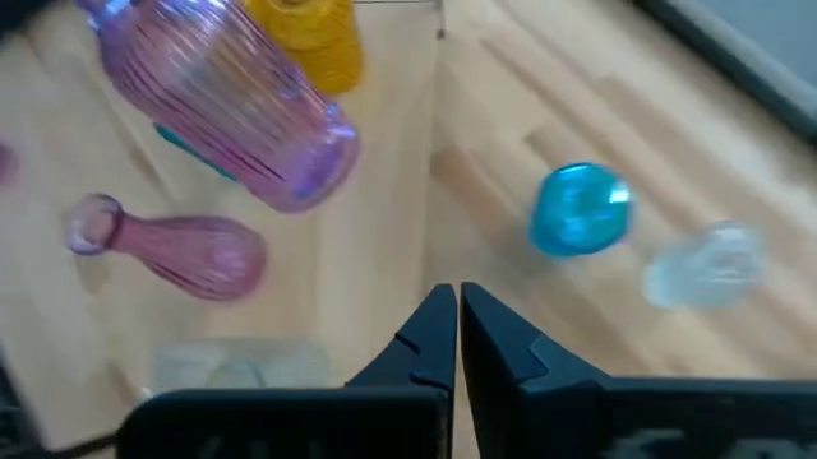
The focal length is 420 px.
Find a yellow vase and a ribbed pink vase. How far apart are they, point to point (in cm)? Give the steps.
Yellow vase: pixel (310, 26), depth ≈ 30.8 cm
Ribbed pink vase: pixel (197, 68), depth ≈ 15.4 cm
Gap in the image plane ≈ 9.2 cm
Depth gap = 30.8 - 15.4 = 15.4 cm
Total distance = √(gap in the image plane² + depth gap²) = √(9.2² + 15.4²) = 17.9 cm
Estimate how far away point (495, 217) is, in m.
0.394
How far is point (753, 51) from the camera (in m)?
0.391
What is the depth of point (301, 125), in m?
0.187
